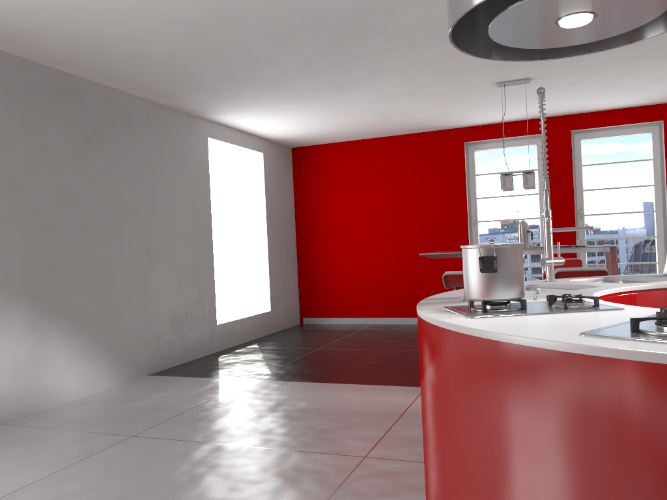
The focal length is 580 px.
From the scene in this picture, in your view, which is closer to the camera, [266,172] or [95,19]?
[95,19]

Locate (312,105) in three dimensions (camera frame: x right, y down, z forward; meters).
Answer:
(-0.22, -1.52, 6.07)

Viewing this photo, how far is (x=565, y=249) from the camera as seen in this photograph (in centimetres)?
504

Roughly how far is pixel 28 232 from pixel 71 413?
135cm

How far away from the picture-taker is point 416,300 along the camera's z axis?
7.87 meters

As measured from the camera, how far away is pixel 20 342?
13.5 ft

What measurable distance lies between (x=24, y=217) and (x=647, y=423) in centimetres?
424

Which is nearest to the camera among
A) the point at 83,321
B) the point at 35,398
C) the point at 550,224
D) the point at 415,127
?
the point at 550,224

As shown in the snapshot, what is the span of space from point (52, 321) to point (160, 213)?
1.61m

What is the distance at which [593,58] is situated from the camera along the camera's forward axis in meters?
4.93

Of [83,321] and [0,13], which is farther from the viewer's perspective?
[83,321]

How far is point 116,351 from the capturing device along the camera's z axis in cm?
498

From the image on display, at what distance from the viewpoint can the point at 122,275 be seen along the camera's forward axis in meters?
5.09

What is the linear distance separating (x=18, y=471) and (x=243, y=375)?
2256 millimetres

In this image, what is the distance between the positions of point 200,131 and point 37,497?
14.4 ft

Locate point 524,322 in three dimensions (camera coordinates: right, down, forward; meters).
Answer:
(0.49, 0.19, 1.48)

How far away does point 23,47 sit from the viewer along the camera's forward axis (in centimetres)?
403

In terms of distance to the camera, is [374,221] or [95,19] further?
[374,221]

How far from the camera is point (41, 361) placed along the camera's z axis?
426 cm

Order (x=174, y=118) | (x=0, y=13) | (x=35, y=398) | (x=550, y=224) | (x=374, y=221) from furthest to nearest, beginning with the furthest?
(x=374, y=221) → (x=174, y=118) → (x=35, y=398) → (x=0, y=13) → (x=550, y=224)

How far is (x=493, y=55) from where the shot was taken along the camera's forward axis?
1781 millimetres

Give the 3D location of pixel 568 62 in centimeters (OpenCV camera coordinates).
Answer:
(204, -162, 500)

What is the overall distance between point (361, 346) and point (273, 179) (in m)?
2.81
